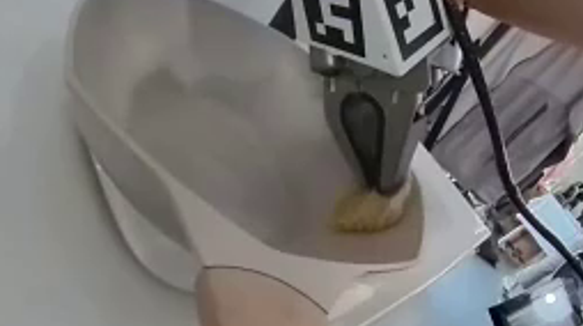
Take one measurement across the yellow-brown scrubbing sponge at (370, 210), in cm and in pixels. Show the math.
Actual size ≈ 6.4 cm
Opposite edges: (334, 219), (405, 202)
Size in pixels = √((405 - 334)² + (219 - 202)²) = 73 px
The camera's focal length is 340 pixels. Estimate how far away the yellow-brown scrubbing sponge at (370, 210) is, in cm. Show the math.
Distance from the camera = focal length · actual size / size in pixels = 340 · 6.4 / 73 = 29.8 cm
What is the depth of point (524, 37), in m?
0.824
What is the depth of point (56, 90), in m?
0.218
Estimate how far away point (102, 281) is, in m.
0.172
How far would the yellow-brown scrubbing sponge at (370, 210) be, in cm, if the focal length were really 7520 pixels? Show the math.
Distance from the camera = focal length · actual size / size in pixels = 7520 · 6.4 / 73 = 659.3 cm
